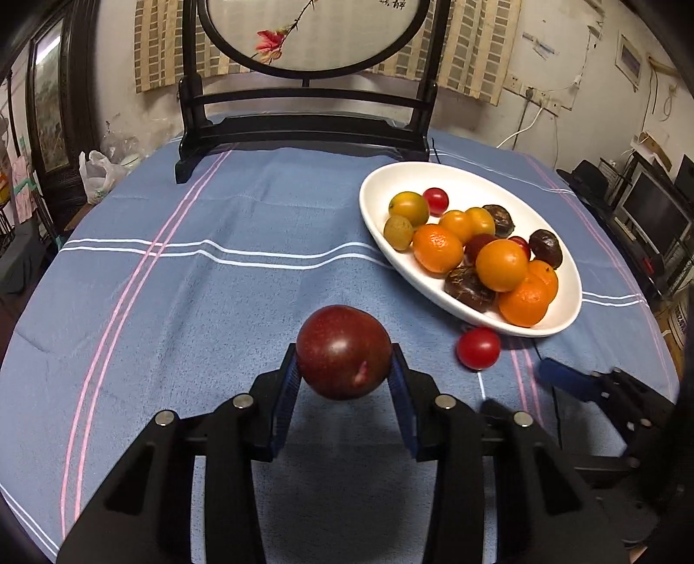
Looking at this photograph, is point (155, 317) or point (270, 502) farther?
point (155, 317)

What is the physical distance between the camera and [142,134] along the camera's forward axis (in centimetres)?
82.9

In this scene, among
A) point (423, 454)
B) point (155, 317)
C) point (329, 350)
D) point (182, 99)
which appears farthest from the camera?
point (182, 99)

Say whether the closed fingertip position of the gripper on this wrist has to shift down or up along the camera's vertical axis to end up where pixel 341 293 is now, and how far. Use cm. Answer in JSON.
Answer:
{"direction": "up", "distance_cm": 2.9}

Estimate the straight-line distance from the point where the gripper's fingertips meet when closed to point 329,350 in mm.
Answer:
37

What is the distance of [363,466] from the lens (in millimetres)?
123

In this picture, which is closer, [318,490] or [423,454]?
[423,454]

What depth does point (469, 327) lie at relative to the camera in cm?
18.8

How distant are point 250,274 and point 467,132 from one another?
1121 millimetres

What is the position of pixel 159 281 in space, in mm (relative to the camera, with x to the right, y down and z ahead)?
(-153, -3, 184)

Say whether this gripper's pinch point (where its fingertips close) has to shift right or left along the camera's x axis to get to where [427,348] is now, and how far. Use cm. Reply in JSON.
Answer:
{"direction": "right", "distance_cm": 5.8}

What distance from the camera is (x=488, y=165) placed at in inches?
17.20

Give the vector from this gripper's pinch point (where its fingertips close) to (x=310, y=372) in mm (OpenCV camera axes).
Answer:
(-12, -2, -33)

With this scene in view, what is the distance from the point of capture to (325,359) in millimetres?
95

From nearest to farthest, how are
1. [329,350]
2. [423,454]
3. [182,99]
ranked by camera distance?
1. [423,454]
2. [329,350]
3. [182,99]

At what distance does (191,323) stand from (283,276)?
80mm

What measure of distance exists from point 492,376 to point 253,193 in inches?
11.48

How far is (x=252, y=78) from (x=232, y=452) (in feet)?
3.621

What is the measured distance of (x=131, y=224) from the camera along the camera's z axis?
0.225 m

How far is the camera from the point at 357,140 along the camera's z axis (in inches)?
13.69

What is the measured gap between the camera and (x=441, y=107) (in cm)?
84.3

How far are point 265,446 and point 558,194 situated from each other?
0.647 metres

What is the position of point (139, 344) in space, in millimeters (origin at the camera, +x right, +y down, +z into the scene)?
(-146, 42, 147)

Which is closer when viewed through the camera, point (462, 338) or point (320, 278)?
point (462, 338)

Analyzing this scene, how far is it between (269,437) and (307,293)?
137 millimetres

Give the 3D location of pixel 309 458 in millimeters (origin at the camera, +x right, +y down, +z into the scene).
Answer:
(-19, 94, 123)

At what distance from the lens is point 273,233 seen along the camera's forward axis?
23.7cm
